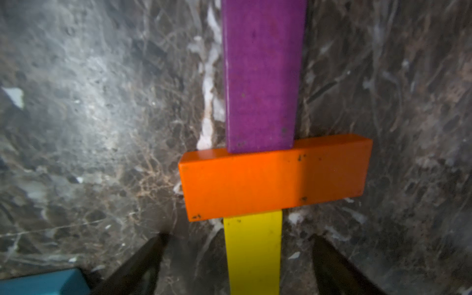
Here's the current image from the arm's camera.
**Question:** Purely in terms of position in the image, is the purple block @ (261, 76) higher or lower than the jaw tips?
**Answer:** Higher.

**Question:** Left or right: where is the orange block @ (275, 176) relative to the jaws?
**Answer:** Right.

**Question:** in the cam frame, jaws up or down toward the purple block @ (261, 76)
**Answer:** Up.

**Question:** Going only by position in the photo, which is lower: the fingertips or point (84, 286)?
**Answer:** Point (84, 286).

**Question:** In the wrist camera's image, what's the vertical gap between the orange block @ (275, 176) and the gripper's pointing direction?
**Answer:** 4.5 cm up.

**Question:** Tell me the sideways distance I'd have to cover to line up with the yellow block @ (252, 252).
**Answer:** 1.0 cm to the right.

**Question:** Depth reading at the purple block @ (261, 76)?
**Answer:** Approx. 6.2 cm.

